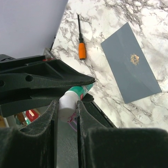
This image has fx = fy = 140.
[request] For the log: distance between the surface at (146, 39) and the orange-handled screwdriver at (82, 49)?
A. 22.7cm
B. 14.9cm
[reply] A. 22.7cm
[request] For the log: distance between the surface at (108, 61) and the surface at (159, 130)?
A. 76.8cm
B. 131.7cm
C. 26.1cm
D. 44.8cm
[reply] D. 44.8cm
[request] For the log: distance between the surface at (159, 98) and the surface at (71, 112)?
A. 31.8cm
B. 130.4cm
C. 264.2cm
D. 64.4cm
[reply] A. 31.8cm
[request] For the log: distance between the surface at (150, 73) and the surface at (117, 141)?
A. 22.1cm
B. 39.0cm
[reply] B. 39.0cm
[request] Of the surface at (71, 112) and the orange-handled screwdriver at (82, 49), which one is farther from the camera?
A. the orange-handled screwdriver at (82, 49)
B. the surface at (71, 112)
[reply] A. the orange-handled screwdriver at (82, 49)
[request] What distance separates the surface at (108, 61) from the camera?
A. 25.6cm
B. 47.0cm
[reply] B. 47.0cm
